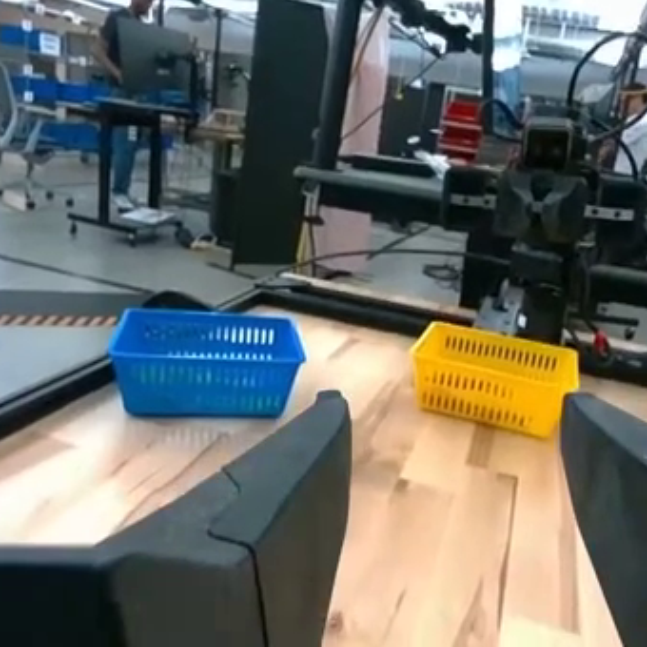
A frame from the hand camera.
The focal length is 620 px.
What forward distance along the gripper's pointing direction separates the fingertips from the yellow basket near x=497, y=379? 39.6 cm.
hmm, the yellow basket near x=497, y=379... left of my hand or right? Right.
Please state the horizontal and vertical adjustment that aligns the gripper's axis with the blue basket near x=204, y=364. Left: 16.7 cm and down: 14.8 cm.
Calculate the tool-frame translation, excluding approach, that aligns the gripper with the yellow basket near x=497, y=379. Right: 7.2 cm and down: 18.8 cm.
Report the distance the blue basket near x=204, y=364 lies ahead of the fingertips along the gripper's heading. 34.1 cm.
